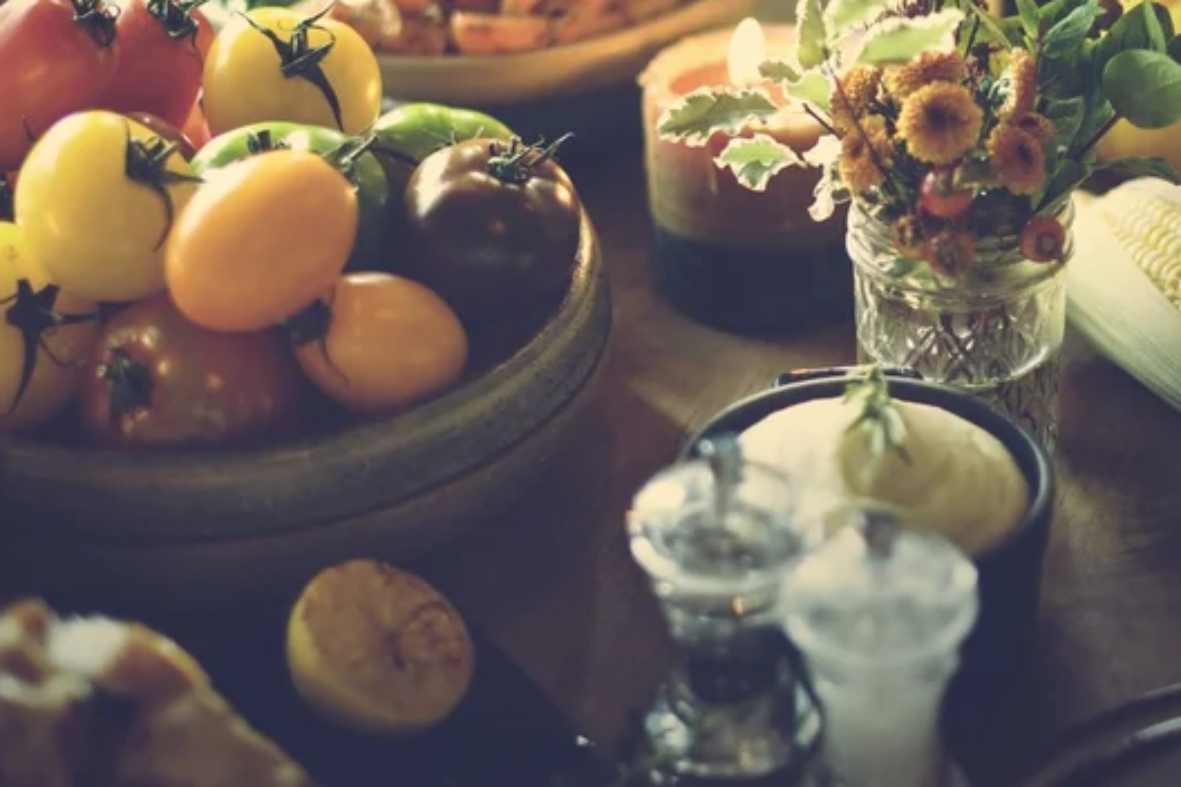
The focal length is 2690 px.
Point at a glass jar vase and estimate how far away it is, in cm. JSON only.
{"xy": [965, 320], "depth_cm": 90.9}
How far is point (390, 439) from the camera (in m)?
0.846
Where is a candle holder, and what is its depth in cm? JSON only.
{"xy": [732, 220], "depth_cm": 100.2}
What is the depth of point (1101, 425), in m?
0.966
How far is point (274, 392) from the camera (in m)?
0.855
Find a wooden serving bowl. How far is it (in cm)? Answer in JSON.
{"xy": [573, 59], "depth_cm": 109.8}
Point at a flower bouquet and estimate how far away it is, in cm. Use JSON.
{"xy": [967, 119], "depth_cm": 80.9}
